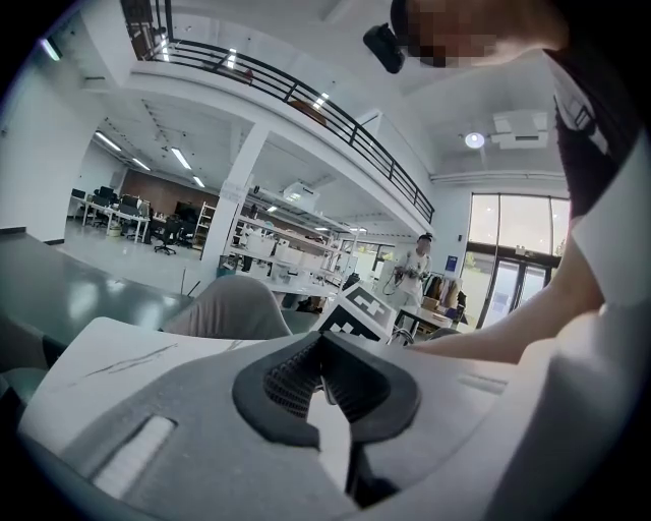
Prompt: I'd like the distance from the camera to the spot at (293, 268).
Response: 222.9 cm

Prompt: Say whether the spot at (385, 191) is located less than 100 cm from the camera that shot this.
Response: no

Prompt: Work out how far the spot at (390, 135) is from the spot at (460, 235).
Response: 346.4 cm

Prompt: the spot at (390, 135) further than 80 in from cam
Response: yes

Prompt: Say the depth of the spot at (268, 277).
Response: 243.1 cm

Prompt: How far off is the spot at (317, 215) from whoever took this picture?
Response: 225.8 cm

